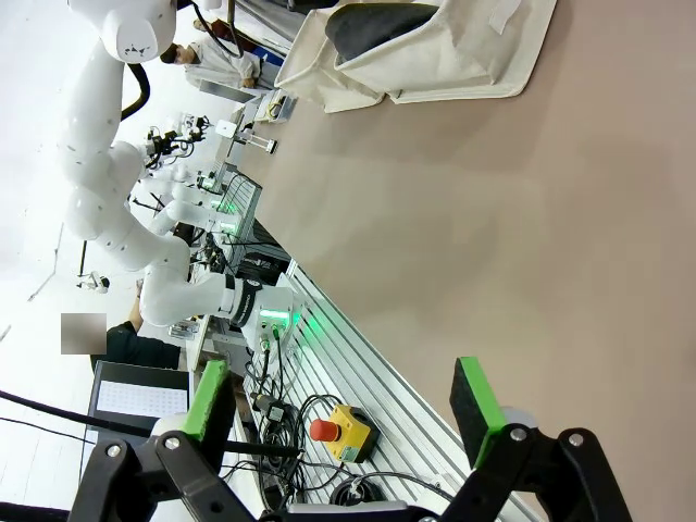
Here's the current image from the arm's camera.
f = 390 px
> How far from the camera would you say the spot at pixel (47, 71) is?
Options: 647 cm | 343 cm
343 cm
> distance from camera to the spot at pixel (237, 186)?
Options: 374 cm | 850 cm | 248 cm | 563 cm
248 cm
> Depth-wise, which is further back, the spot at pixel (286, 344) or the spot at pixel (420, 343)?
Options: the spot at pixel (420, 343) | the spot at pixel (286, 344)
the spot at pixel (286, 344)
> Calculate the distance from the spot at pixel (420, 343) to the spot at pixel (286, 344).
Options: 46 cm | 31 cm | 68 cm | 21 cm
68 cm
